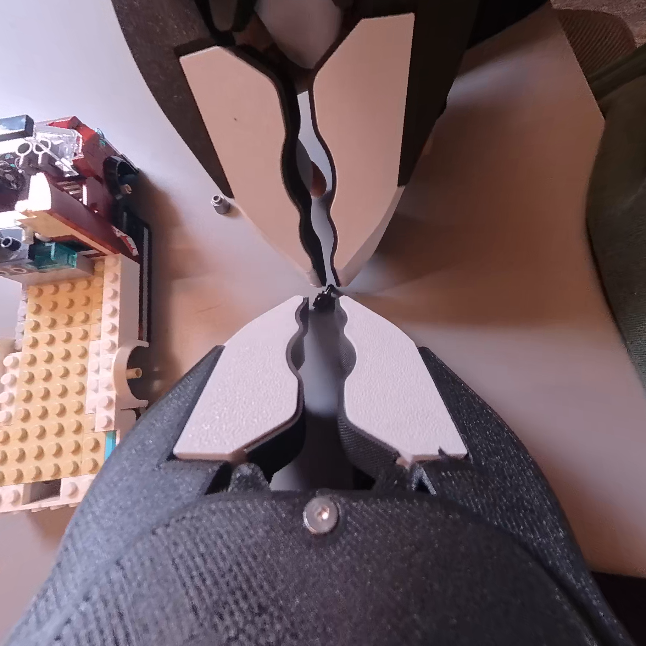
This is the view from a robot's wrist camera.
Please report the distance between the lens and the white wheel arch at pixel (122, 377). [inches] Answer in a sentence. From the viewpoint of this photo, the white wheel arch at pixel (122, 377) is 4.8 inches away.
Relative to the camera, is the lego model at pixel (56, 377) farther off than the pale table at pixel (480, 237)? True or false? false
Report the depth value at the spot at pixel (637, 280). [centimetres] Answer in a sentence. From the lens, the spot at pixel (637, 280) is about 12.7 centimetres away.
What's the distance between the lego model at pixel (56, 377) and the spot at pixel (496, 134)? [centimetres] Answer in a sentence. The distance of the lego model at pixel (56, 377) from the spot at pixel (496, 134) is about 26.0 centimetres.
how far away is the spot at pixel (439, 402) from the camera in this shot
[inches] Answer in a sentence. In camera coordinates, the spot at pixel (439, 402) has a depth of 3.0 inches.
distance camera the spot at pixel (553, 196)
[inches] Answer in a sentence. From the lens, the spot at pixel (553, 196) is about 6.0 inches away.
